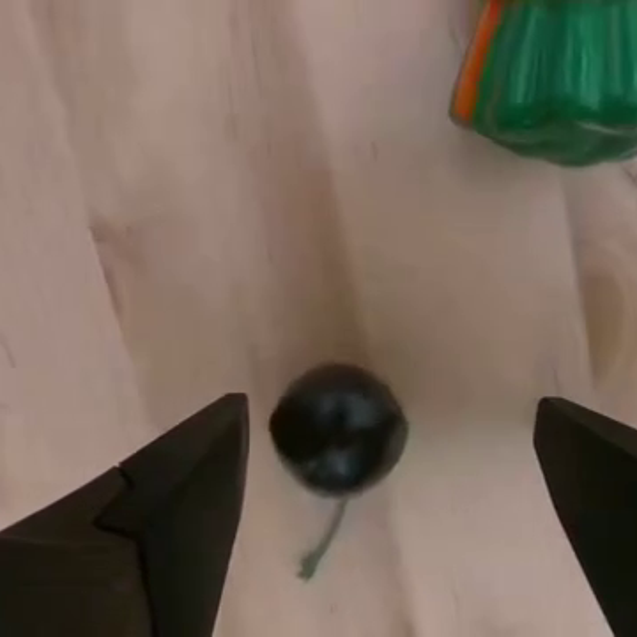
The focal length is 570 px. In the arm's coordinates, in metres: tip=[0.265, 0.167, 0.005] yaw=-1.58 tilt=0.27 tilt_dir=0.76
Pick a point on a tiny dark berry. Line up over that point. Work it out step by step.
Tiny dark berry: pixel (338, 427)
Where the gripper would land: (384, 419)
Gap right in the image ≈ -0.008 m
Gap up in the image ≈ 0.000 m
Image right, in the arm's axes = (cos(yaw), sin(yaw)) = (cos(-1.58), sin(-1.58)) = (-0.009, -1.000)
Image up, in the arm's axes = (-sin(yaw), cos(yaw)) = (1.000, -0.009)
Move = gap right · image right + gap up · image up = -0.008 · (-0.009, -1.000) + 0.000 · (1.000, -0.009) = (0.000, 0.008) m
New position = tip + move = (0.265, 0.167) + (0.000, 0.008) = (0.265, 0.175) m
Length of the move = √(0.000² + 0.008²) = 0.008 m
Already lined up (within 0.02 m)? 0.008 < 0.02, so yes
